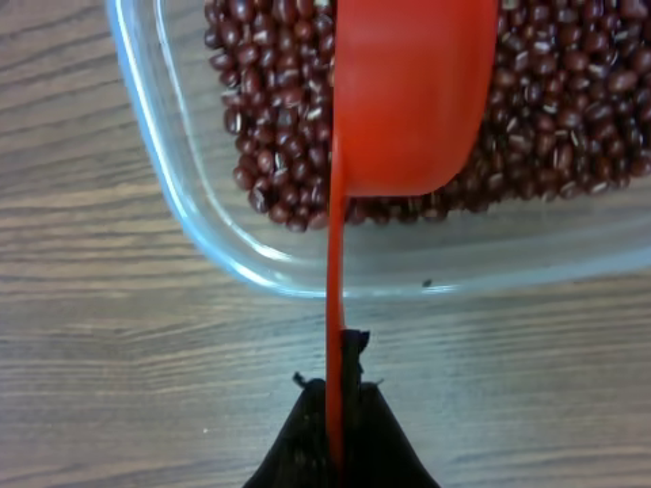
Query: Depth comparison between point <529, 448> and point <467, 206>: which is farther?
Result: Point <529, 448>.
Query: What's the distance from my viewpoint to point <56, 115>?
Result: 19.5 cm.
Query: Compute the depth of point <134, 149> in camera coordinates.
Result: 19.5 cm.
